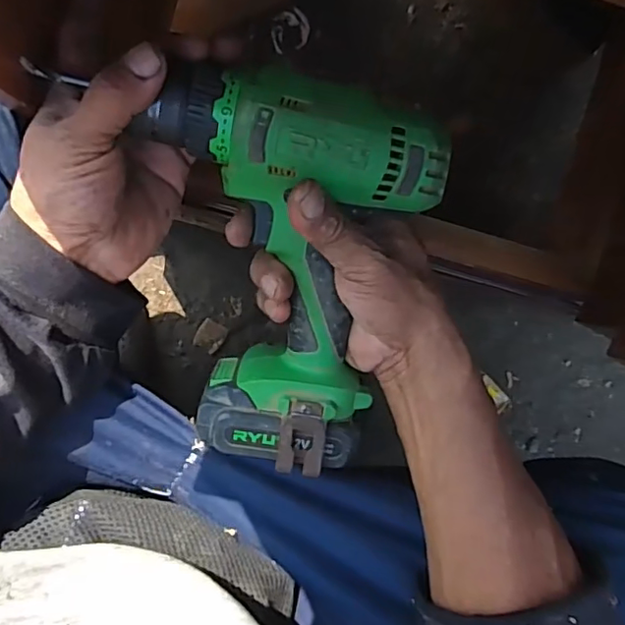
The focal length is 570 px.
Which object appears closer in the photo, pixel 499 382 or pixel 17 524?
pixel 17 524

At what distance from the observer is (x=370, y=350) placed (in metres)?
0.317

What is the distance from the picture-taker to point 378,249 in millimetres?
283

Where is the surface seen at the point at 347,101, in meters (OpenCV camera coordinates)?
(0.017, -0.100, 0.268)

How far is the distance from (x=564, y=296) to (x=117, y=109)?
0.405 metres

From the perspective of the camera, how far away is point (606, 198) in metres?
0.495

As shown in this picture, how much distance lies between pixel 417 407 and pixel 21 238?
0.220 m

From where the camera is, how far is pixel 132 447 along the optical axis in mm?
348

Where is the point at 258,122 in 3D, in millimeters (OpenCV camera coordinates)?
(-25, -89, 264)

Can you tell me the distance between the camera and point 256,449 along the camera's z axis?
1.061 feet

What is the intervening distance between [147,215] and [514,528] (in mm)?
253

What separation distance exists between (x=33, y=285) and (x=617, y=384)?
2.283ft

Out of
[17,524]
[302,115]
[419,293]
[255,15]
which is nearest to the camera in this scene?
[302,115]

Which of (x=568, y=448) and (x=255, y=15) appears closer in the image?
(x=255, y=15)

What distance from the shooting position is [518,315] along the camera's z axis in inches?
27.95

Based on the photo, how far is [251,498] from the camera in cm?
35.6

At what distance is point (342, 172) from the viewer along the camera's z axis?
10.85 inches

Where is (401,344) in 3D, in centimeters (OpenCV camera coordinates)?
(4.8, 1.7, 30.4)

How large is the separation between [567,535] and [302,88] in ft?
0.904

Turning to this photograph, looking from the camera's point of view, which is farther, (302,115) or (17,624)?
(17,624)

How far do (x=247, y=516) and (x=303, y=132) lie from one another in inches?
9.16

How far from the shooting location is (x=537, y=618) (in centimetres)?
27.6

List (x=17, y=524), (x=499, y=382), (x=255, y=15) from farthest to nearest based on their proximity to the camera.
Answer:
(x=499, y=382) > (x=255, y=15) > (x=17, y=524)
